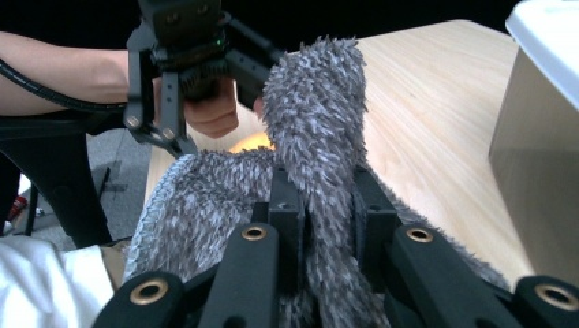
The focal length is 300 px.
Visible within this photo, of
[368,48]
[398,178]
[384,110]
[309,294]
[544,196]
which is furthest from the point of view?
[368,48]

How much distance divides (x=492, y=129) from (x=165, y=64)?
0.337 m

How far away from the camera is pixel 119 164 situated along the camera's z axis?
149.4 centimetres

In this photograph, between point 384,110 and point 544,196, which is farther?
point 384,110

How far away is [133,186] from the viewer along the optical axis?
1360 mm

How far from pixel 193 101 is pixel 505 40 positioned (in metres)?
0.544

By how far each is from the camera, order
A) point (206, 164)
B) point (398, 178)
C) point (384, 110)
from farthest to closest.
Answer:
point (384, 110) > point (398, 178) > point (206, 164)

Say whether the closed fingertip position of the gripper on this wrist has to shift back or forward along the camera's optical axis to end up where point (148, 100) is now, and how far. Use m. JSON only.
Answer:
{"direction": "forward", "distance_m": 0.073}

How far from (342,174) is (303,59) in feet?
0.130

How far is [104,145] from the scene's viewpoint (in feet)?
5.360

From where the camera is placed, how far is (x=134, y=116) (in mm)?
176

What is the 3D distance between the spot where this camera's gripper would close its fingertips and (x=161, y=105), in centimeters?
12.3

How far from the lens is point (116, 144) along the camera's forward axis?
64.51 inches

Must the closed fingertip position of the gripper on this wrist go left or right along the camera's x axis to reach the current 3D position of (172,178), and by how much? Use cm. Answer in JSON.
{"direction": "left", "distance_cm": 4.6}

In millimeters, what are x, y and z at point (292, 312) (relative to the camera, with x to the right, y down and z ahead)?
(1, 37, 74)

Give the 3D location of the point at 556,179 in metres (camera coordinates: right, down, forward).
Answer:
(0.165, 0.010, 0.182)

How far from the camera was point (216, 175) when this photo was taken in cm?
9.5

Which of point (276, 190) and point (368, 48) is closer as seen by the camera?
point (276, 190)

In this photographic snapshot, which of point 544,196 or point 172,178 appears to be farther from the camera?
point 544,196

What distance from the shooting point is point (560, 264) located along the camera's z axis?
0.179m

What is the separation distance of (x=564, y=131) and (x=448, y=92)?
242mm

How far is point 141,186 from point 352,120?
4.744 feet

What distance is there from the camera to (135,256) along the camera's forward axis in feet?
0.290

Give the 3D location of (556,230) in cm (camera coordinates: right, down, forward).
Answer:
(16.6, 4.1, 18.3)

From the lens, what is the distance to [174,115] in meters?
0.180

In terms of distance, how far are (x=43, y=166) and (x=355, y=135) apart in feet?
1.510

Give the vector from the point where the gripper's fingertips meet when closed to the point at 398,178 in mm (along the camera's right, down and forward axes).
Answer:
(97, 8, 176)
